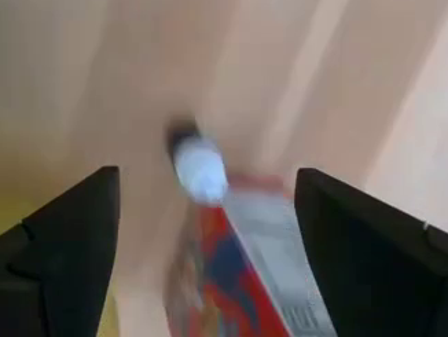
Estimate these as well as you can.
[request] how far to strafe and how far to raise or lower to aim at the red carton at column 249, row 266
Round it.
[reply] 0.01 metres to the right and 0.04 metres down should do it.
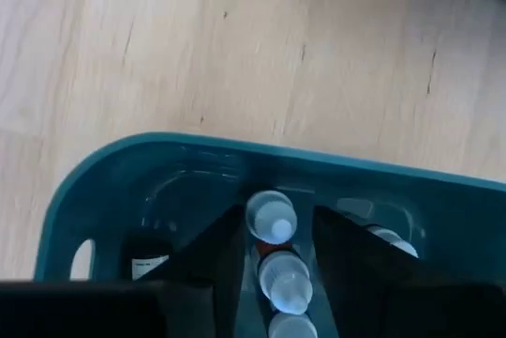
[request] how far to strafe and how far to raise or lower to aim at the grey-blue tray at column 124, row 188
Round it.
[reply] 0.06 metres to the left and 0.01 metres up should do it.
